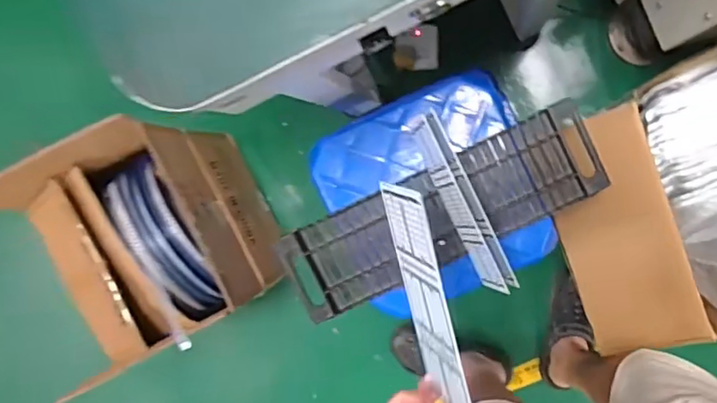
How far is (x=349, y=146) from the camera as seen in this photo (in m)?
0.865

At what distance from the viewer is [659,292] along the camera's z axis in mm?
862

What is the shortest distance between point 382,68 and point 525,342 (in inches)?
27.15

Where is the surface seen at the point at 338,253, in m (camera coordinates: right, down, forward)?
(-0.026, 0.077, 0.870)

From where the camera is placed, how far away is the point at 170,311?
104.0 centimetres

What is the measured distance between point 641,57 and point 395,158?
685 millimetres

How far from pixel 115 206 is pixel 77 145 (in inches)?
5.54

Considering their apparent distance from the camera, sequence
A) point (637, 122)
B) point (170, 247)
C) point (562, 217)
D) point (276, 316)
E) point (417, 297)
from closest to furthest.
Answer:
point (417, 297), point (637, 122), point (562, 217), point (170, 247), point (276, 316)

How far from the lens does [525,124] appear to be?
804mm

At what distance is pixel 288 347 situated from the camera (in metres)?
1.406

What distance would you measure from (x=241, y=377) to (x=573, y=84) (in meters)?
1.249

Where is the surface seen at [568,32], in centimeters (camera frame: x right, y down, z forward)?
(54.6, -44.0, 146.4)

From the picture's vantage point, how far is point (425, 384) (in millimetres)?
622

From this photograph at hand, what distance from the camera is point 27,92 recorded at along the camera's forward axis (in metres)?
1.956

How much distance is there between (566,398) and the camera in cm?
126.9

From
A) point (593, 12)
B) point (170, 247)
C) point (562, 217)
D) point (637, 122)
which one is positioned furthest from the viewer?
point (593, 12)

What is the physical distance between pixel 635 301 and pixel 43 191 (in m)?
1.038

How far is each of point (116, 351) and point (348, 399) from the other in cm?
52.6

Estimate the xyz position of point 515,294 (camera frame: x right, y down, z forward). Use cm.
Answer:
(35.5, 21.1, 127.7)

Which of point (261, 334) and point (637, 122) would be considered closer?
point (637, 122)

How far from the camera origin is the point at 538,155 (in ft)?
2.617

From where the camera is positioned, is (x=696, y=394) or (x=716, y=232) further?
(x=716, y=232)

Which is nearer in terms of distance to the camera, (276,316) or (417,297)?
(417,297)
